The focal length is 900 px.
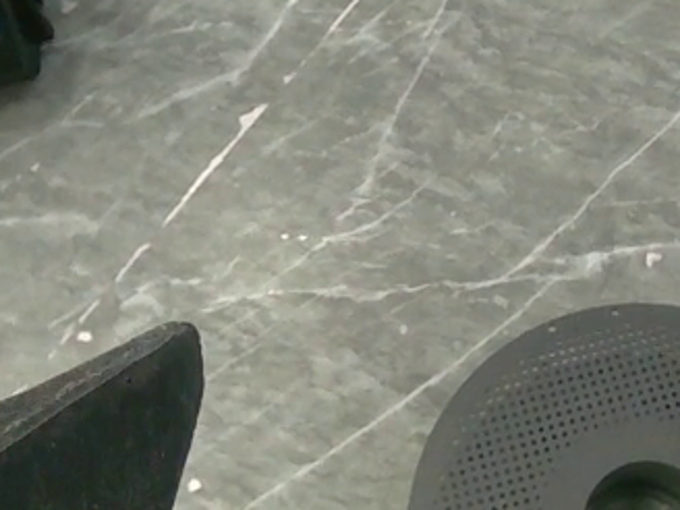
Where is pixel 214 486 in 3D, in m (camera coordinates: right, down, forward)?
(-0.061, 0.116, 0.472)

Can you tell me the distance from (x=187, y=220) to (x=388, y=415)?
0.575 feet

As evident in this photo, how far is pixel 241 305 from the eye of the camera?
0.52 meters

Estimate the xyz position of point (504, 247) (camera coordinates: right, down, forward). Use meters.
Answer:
(0.093, -0.004, 0.500)

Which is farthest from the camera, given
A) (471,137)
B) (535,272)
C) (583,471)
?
(471,137)

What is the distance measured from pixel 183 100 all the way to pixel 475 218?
0.21 meters

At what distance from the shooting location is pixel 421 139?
21.51 inches

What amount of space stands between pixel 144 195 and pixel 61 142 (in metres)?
0.08

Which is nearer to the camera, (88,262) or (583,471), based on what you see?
(583,471)

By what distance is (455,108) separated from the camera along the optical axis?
55.3 centimetres

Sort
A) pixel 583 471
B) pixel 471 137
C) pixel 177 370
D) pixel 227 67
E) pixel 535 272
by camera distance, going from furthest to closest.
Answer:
pixel 227 67 → pixel 471 137 → pixel 535 272 → pixel 583 471 → pixel 177 370

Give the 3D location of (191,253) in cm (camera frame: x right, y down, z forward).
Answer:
(-8.3, -0.1, 54.2)

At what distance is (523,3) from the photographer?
0.58m

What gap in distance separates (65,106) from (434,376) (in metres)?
0.31

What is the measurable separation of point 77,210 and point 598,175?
0.31 meters

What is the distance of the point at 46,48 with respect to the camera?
646 millimetres

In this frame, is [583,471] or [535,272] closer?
[583,471]

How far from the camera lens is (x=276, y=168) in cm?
55.8

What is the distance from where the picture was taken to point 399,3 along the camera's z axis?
603 mm

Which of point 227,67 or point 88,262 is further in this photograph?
point 227,67

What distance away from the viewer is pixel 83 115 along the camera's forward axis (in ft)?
2.00

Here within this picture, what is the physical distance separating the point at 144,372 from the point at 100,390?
1.3cm

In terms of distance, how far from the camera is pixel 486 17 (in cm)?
58.2
